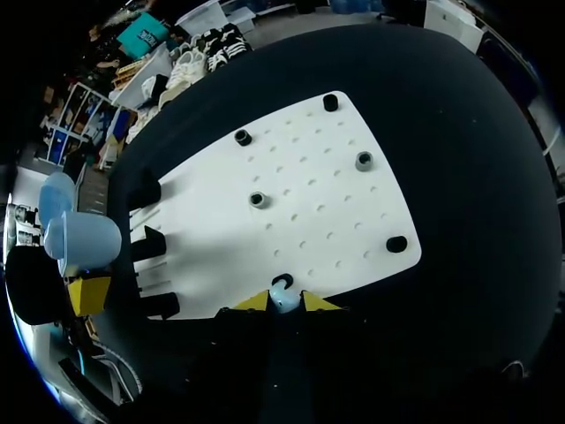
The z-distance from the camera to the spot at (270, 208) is 137 mm.
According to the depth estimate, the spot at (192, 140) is 184 mm from the camera.
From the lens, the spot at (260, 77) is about 173 mm away.
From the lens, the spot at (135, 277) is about 182 mm away.
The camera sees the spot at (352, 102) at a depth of 138 mm.
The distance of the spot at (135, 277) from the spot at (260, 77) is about 303 mm.
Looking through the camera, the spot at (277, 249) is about 132 mm away.
